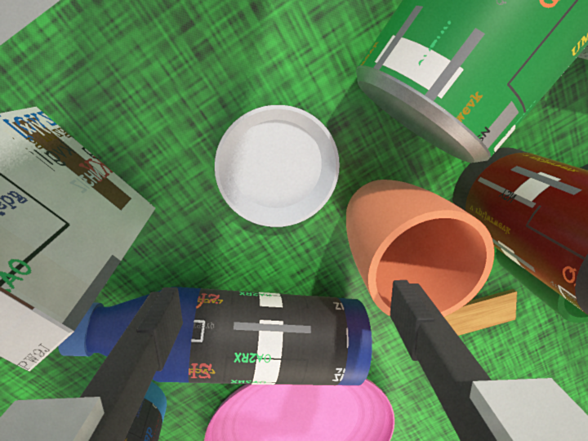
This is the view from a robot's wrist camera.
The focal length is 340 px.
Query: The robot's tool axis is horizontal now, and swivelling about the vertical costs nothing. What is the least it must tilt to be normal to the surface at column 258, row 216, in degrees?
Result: 38
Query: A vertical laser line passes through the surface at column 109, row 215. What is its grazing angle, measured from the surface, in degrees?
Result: 0
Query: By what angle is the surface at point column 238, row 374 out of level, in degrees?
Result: 8
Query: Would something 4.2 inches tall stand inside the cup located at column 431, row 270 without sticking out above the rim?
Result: No.
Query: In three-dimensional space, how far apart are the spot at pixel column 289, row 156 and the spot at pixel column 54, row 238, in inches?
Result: 4.7
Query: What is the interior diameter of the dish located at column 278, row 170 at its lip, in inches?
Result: 2.6
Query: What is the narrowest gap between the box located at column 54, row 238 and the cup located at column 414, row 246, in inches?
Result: 4.3
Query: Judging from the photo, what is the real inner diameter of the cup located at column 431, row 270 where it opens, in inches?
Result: 2.1
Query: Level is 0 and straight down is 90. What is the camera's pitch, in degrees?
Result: 65
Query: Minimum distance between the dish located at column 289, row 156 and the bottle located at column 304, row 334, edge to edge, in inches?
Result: 1.8
